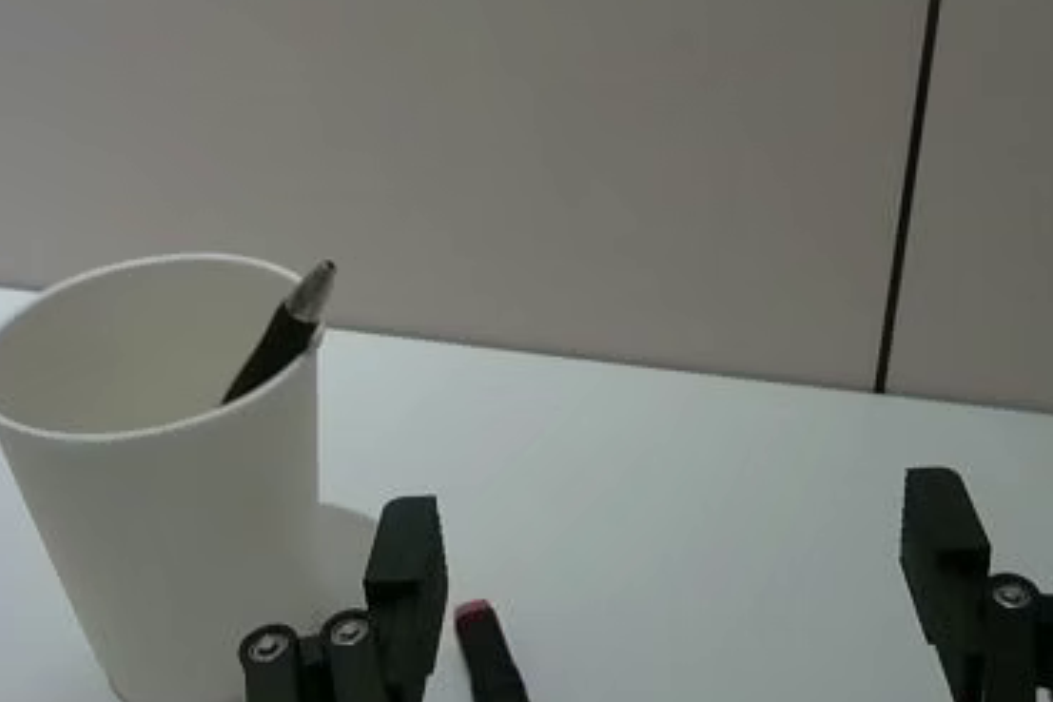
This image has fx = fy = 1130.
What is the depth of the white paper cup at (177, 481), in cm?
27.9
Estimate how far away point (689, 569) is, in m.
0.39
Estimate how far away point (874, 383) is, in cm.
47.1
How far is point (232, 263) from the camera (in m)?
0.33
